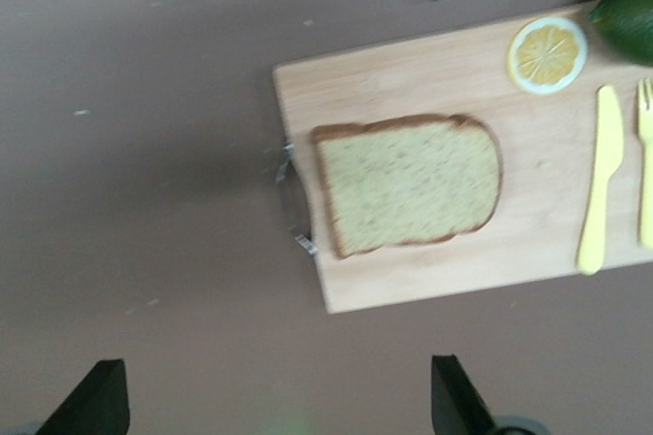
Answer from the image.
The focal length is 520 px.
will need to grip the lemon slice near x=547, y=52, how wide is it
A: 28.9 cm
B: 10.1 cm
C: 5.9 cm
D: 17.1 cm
C
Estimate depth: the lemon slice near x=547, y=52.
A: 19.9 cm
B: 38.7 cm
B
